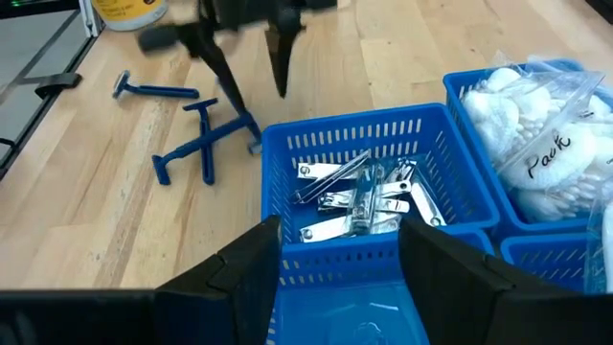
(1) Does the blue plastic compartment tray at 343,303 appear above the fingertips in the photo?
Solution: no
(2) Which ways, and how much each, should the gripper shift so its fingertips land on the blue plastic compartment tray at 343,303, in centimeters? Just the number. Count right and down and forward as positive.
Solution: 1.5, 11.0, 8.1
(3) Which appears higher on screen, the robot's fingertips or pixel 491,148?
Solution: pixel 491,148
